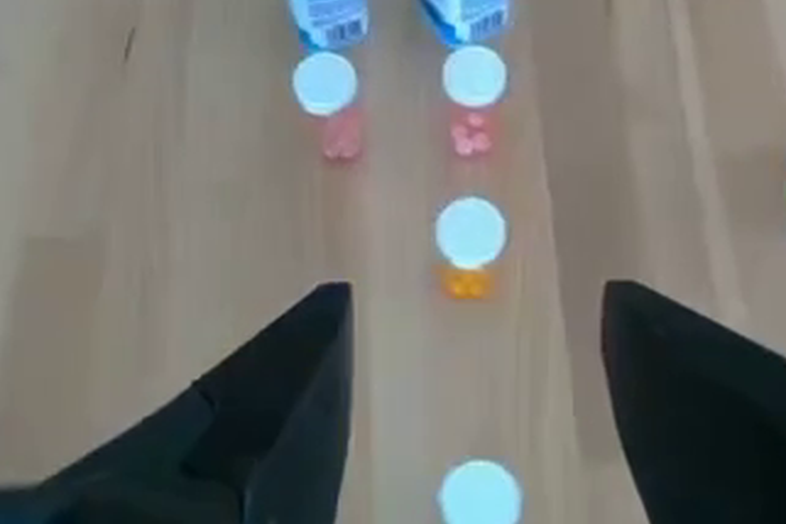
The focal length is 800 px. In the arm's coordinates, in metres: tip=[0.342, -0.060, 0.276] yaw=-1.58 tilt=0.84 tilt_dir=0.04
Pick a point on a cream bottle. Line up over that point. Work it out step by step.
Cream bottle: at (481, 503)
Where the gripper would land: (468, 483)
Offset right in the image ~ 0.004 m
Offset up in the image ~ -0.006 m
Image right, in the arm's axes = (cos(yaw), sin(yaw)) = (cos(-1.58), sin(-1.58)) = (-0.009, -1.000)
Image up, in the arm's axes = (-sin(yaw), cos(yaw)) = (1.000, -0.009)
Move = offset right * image right + offset up * image up = 0.004 * (-0.009, -1.000) + (-0.006) * (1.000, -0.009) = (-0.006, -0.004) m
Goal = tip + move = (0.342, -0.060) + (-0.006, -0.004) = (0.336, -0.064) m
Length of the move = sqrt((-0.006)**2 + (-0.004)**2) = 0.007 m
Lined up to begin with (within 0.02 m)? 0.007 < 0.02, so yes
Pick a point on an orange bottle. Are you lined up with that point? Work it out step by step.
Orange bottle: at (468, 248)
Where the gripper would land: (468, 483)
Offset right in the image ~ 0.002 m
Offset up in the image ~ 0.085 m
Image right, in the arm's axes = (cos(yaw), sin(yaw)) = (cos(-1.58), sin(-1.58)) = (-0.009, -1.000)
Image up, in the arm's axes = (-sin(yaw), cos(yaw)) = (1.000, -0.009)
Move = offset right * image right + offset up * image up = 0.002 * (-0.009, -1.000) + 0.085 * (1.000, -0.009) = (0.085, -0.003) m
Goal = tip + move = (0.342, -0.060) + (0.085, -0.003) = (0.427, -0.063) m
Length of the move = sqrt(0.085**2 + (-0.003)**2) = 0.085 m
Lined up (within 0.02 m)? 0.085 >= 0.02, so no
